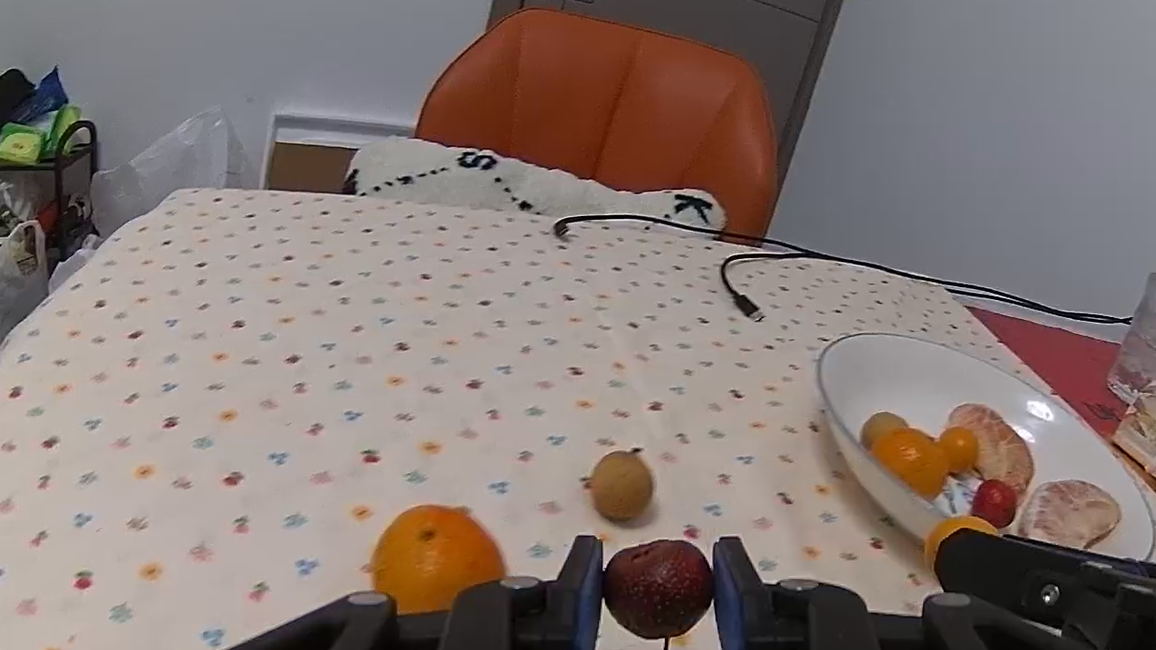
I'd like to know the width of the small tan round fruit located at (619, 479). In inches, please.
0.9
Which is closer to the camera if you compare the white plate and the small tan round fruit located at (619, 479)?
small tan round fruit
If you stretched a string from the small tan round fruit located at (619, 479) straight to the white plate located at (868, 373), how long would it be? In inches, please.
7.3
